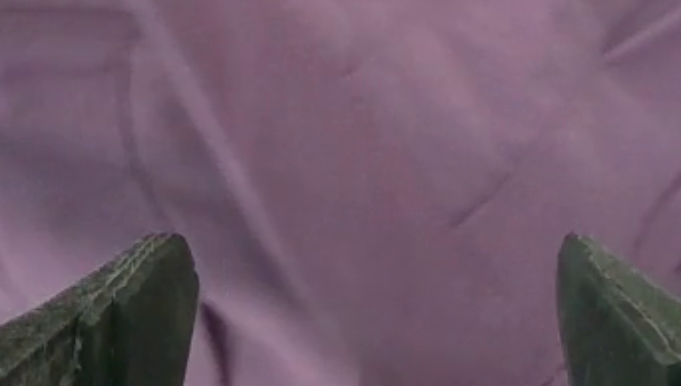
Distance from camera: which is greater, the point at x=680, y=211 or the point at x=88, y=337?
The point at x=680, y=211
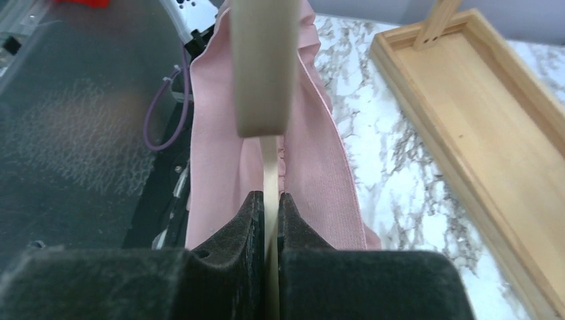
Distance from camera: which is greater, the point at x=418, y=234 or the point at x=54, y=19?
The point at x=54, y=19
